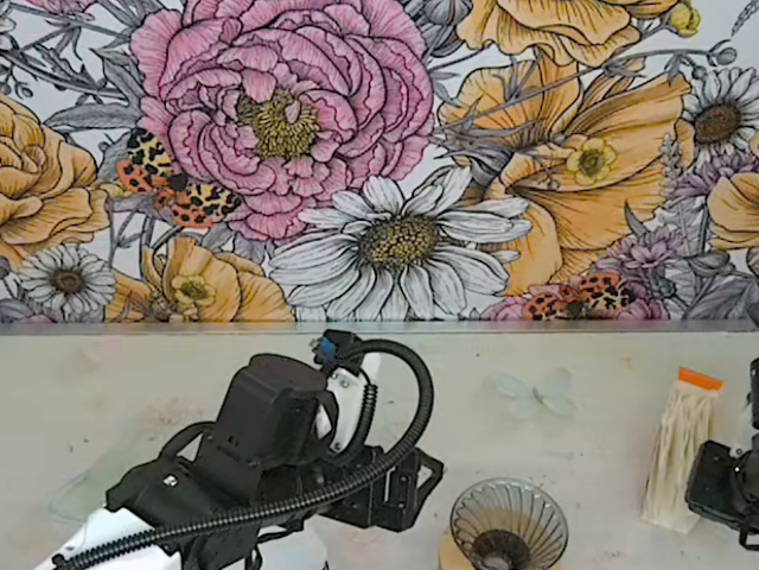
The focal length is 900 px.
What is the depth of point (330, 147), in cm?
106.4
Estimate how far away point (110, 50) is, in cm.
97.6
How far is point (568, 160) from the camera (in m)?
1.08
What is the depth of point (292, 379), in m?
0.61
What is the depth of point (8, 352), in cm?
123.6
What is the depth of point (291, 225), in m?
1.15
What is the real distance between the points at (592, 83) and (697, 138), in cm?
15.5
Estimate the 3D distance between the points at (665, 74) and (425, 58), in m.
0.27
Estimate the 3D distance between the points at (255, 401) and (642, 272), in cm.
80.5
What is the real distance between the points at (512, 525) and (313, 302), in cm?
49.0
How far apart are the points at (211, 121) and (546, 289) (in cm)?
50.7
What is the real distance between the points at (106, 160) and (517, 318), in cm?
59.8
